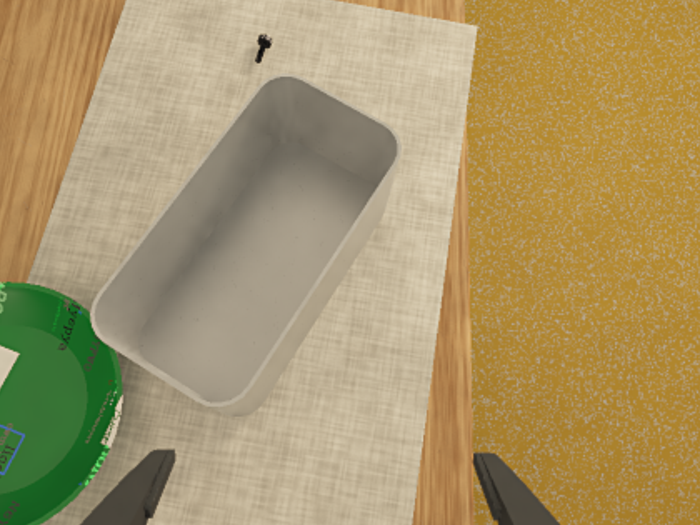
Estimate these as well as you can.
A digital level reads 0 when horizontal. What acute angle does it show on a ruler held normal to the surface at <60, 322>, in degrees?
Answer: 66
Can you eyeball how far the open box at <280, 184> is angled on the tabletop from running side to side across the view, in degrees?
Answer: 59
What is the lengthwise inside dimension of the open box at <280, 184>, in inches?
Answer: 9.5
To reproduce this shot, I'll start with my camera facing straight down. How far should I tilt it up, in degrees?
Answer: 20
